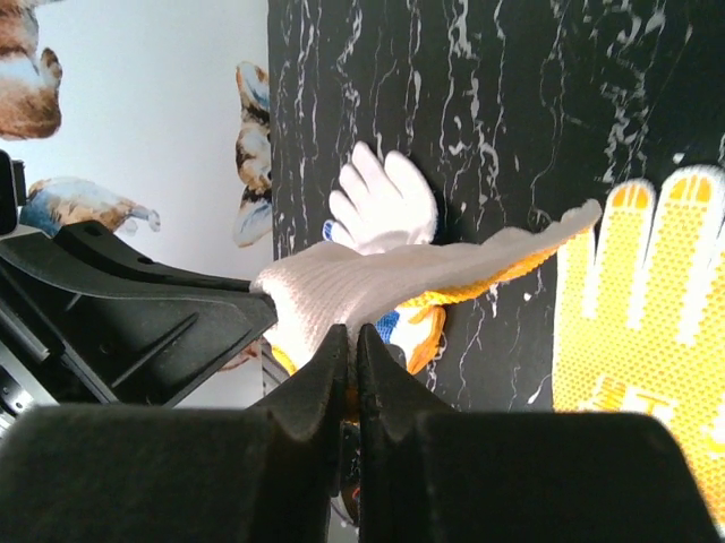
From where this photo was taken, how far away is pixel 1,372?
1. 199 mm 2. 140 mm
1.

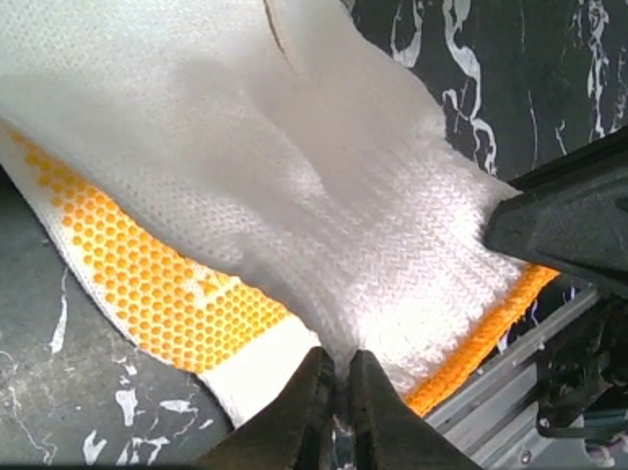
From where this photo was taken, how far away is pixel 568,422?
1. 679 mm 2. 436 mm
2.

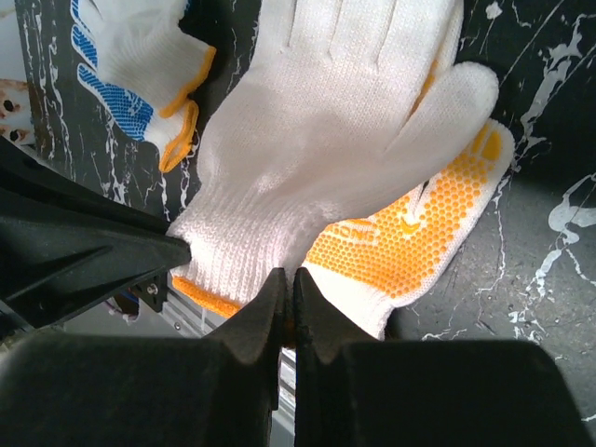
From where this photo was taken, how far away is pixel 217,243?
1. 170 mm 2. 253 mm 3. 115 mm 4. 374 mm
1.

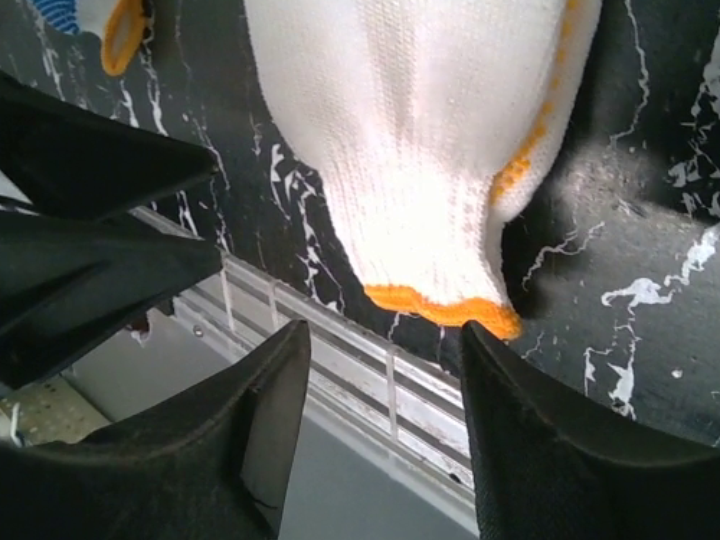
From where this photo was taken, how far away is pixel 483,25?
1. 159 mm 2. 343 mm 3. 742 mm 4. 74 mm
1.

